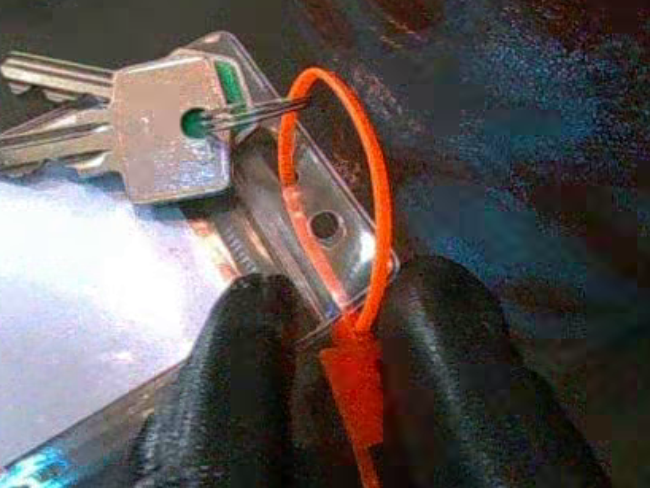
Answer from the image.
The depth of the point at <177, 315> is 0.112 m.
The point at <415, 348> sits 0.079 m from the camera.
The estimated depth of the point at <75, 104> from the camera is 0.121 m.
